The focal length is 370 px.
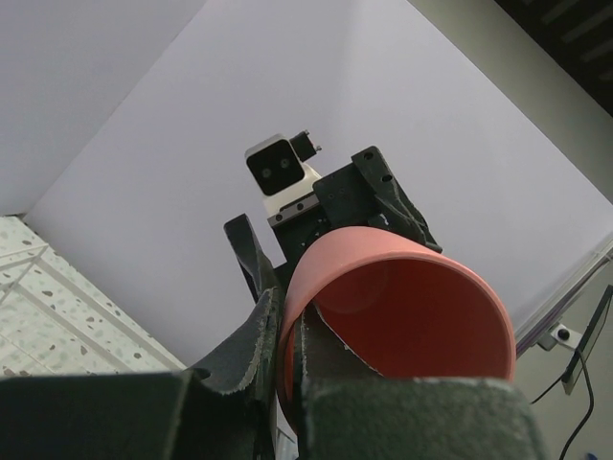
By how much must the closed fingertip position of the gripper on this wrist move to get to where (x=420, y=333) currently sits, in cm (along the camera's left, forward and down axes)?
(-5.6, 1.8, 2.1)

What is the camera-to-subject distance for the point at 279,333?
3.83 inches

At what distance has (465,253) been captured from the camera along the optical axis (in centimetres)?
85.9

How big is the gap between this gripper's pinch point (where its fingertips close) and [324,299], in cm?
6.1

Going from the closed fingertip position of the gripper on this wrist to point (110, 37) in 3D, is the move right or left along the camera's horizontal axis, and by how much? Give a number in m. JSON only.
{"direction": "left", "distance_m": 0.359}

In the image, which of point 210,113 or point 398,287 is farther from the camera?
point 210,113

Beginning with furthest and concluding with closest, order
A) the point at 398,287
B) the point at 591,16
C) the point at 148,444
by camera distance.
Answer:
1. the point at 591,16
2. the point at 398,287
3. the point at 148,444

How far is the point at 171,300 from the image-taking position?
34.48 inches

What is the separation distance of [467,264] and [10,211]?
1.022m

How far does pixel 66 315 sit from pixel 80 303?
59mm

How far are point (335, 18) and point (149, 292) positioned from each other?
75.2 cm

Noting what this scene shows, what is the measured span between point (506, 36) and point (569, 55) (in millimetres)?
450

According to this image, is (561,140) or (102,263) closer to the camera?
(102,263)

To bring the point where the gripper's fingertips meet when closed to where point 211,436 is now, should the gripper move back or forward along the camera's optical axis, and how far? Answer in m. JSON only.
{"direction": "back", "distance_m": 0.107}

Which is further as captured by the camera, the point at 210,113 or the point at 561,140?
the point at 561,140

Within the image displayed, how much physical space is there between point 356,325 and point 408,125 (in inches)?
28.49

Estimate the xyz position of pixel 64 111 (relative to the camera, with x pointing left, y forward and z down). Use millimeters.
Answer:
(479, 713, -234)

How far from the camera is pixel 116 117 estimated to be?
843mm

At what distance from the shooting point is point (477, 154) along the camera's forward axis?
0.834m

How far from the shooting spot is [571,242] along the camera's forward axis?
0.849m

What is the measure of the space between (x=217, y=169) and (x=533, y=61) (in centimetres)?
256.3

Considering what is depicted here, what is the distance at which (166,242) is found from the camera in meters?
0.869

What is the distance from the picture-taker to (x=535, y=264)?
0.855 metres

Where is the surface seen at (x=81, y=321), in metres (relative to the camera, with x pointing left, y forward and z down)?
(0.436, 0.699, 0.167)

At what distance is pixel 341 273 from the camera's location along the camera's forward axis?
111 mm

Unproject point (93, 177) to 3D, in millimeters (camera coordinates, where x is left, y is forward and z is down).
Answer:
(508, 857, -128)

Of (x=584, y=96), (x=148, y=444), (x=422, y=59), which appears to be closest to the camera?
(x=148, y=444)
